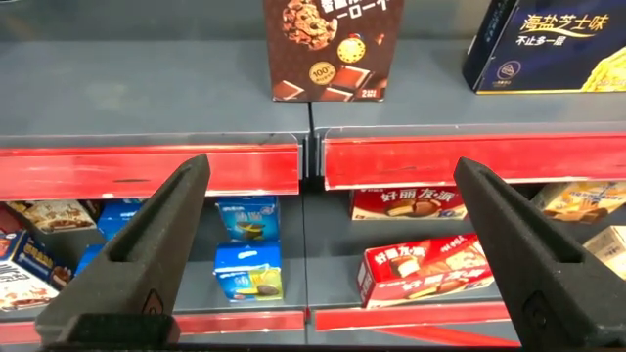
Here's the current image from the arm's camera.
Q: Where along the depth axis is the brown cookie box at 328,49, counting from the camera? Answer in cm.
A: 21.3 cm.
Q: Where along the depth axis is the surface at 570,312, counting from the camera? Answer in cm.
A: 6.8 cm.
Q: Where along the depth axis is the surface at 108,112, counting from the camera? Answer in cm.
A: 24.7 cm.
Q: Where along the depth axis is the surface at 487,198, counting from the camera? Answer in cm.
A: 10.1 cm.
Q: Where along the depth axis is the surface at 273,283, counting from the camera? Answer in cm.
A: 48.0 cm.
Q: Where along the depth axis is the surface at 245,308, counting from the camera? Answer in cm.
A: 52.6 cm.
